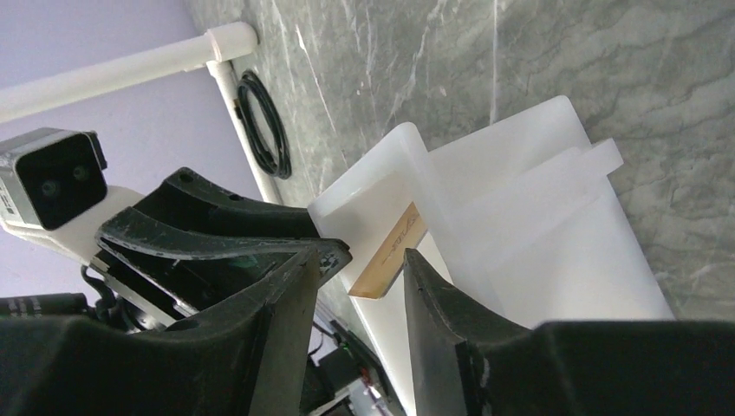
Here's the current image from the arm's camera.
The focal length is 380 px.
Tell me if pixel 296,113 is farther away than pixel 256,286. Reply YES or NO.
YES
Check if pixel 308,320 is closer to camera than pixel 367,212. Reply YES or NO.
YES
